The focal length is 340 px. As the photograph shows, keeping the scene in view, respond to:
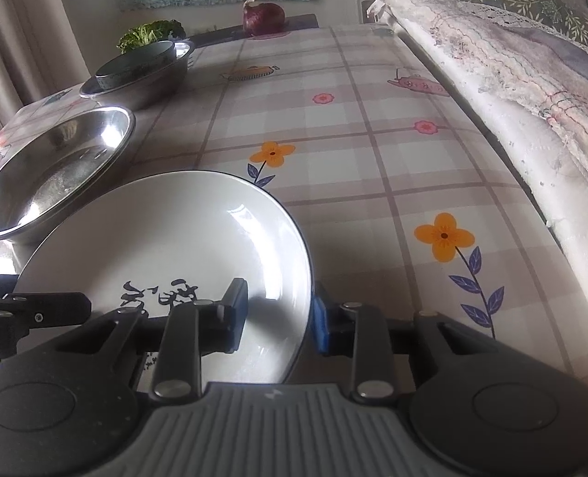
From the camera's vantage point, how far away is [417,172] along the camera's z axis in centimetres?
23.3

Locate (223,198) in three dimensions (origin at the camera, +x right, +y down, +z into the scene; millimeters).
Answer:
(-39, -22, 187)

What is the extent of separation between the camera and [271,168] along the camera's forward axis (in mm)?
259

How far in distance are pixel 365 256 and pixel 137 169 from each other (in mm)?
222

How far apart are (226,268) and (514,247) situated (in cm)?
16.8

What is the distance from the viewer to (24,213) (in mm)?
272

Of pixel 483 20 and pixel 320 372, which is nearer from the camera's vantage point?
pixel 320 372

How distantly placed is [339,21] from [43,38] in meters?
1.790

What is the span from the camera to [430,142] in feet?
0.835

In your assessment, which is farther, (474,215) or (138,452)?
(474,215)

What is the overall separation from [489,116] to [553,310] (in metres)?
0.192

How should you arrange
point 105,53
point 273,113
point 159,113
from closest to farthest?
point 273,113
point 159,113
point 105,53

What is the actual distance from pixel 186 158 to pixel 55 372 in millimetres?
259

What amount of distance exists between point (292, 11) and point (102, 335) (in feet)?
7.355

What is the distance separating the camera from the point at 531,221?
0.189 m

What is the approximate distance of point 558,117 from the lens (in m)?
0.179

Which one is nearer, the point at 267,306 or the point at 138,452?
the point at 138,452

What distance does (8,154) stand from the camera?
15.58 inches

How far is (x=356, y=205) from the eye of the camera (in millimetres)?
220

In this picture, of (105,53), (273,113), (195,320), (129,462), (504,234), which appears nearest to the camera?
(129,462)

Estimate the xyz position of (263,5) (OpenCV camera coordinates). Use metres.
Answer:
(-0.059, -0.490, 0.604)

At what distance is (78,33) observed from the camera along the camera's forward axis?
4.341ft

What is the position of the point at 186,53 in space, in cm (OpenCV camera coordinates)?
(-14.1, -24.3, 39.0)
